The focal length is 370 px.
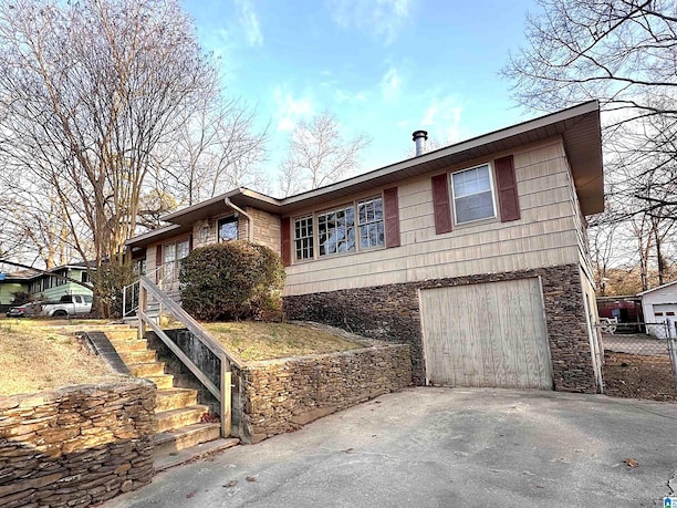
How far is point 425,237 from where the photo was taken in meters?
8.19

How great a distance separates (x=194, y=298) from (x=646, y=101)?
1447 centimetres

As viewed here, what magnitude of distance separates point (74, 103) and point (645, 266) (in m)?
29.7

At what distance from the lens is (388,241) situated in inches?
343

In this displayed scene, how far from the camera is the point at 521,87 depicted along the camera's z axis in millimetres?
11706

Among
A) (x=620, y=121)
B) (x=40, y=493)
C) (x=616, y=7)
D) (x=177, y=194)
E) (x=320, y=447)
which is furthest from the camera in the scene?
(x=177, y=194)

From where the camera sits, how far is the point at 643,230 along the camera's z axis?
64.7ft

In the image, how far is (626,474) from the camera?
3.30 metres

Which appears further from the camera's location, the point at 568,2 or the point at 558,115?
the point at 568,2

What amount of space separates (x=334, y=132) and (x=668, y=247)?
2042 cm

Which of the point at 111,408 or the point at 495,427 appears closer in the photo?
the point at 111,408

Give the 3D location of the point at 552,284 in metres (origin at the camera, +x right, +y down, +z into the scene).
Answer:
(3.81, 0.55, 6.68)

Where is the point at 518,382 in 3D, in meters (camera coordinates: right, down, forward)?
(3.29, 2.35, 6.88)

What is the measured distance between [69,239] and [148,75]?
1046 cm

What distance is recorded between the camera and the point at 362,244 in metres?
9.26

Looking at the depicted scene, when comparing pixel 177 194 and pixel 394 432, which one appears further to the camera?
pixel 177 194

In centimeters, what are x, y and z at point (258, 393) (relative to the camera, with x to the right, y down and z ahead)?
(-100, 173, 465)

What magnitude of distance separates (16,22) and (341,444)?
12.9 metres

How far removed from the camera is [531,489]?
311 centimetres

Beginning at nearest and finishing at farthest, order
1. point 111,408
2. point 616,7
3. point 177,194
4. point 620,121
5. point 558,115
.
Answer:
point 111,408, point 558,115, point 616,7, point 620,121, point 177,194

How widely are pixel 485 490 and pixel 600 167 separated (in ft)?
27.5

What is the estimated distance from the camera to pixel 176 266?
514 inches

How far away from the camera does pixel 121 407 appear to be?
338 centimetres
